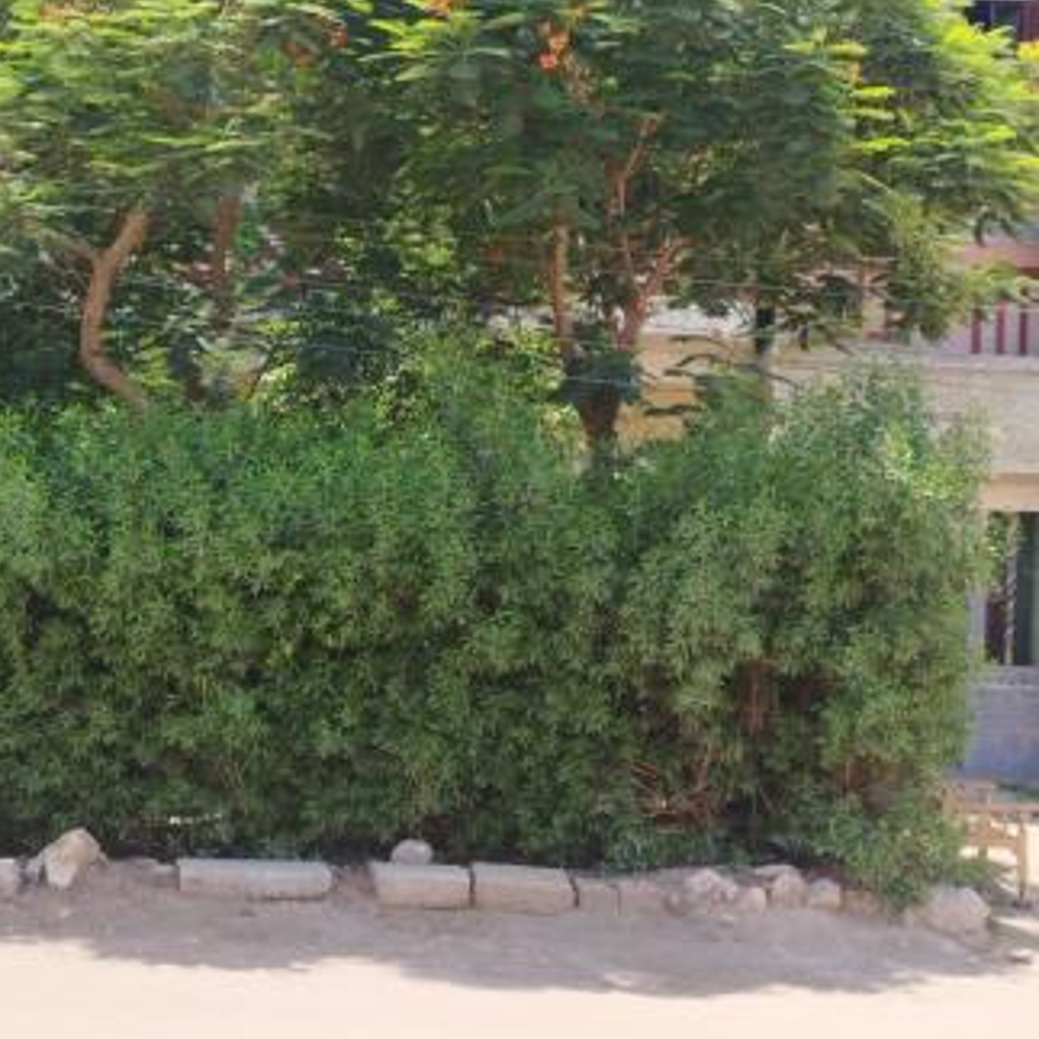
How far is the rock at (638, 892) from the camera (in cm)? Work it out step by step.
Edges: (618, 894), (664, 895)
Real size ≈ 24.7 cm
Apparent size = √((664 − 618)² + (895 − 894)²) = 46 px
Focal length ≈ 1880 px
Distance from the camera = focal length × real size / apparent size = 1880 × 24.7 / 46 = 1009.5 cm
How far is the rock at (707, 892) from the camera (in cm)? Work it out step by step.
Edges: (670, 892), (738, 892)
Real size ≈ 36.1 cm
Apparent size = 738 − 670 = 68 px
Distance from the camera = focal length × real size / apparent size = 1880 × 36.1 / 68 = 998.1 cm
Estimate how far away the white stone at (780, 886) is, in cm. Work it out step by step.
Edges: (760, 884), (807, 884)
Real size ≈ 25.3 cm
Apparent size = 807 − 760 = 47 px
Distance from the camera = focal length × real size / apparent size = 1880 × 25.3 / 47 = 1012.0 cm
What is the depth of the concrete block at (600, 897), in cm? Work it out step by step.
Edges: (575, 894), (619, 894)
Real size ≈ 23.1 cm
Apparent size = 619 − 575 = 44 px
Distance from the camera = focal length × real size / apparent size = 1880 × 23.1 / 44 = 987.0 cm
